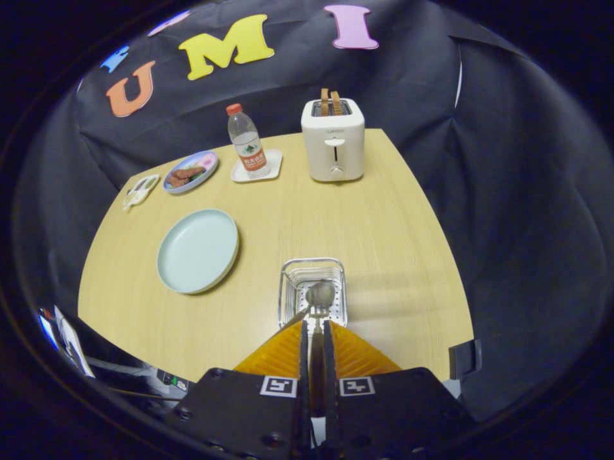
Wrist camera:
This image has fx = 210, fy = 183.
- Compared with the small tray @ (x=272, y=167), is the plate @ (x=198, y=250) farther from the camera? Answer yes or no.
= No
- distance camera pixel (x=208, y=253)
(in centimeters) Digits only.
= 38.4
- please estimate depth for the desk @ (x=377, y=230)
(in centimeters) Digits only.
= 36.6
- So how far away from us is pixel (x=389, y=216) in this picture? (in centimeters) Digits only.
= 38.2
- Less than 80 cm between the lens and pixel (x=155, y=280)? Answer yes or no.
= Yes
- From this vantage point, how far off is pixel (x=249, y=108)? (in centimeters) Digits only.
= 63.3
